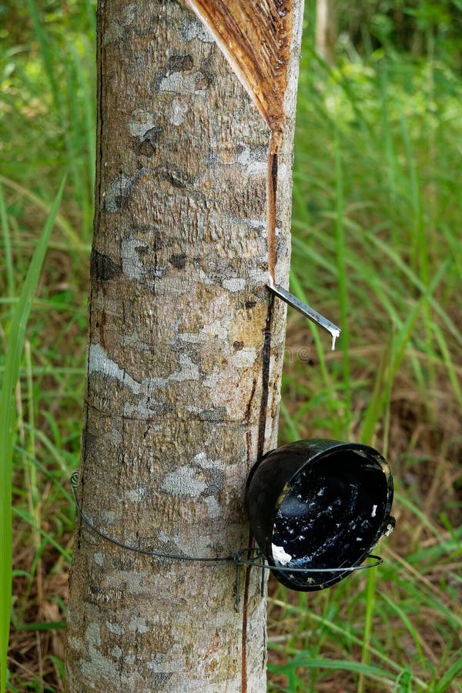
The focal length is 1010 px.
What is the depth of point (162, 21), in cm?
74.6
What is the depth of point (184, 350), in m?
0.782
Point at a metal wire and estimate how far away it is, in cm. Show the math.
Location: (215, 560)
Edge pixels: (82, 518), (382, 562)
Apparent span = sqrt((382 - 82)^2 + (562 - 518)^2) = 303 px
True span: about 24.6 cm
Distance from the camera = focal length * true span / apparent span = 1010 * 24.6 / 303 = 82.0 cm
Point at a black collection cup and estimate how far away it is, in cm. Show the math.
Location: (319, 509)
Edge pixels: (274, 575), (363, 446)
Apparent span = sqrt((363 - 274)^2 + (575 - 446)^2) = 157 px
True span: about 12.6 cm
Distance from the camera = focal length * true span / apparent span = 1010 * 12.6 / 157 = 81.1 cm
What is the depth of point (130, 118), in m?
0.767
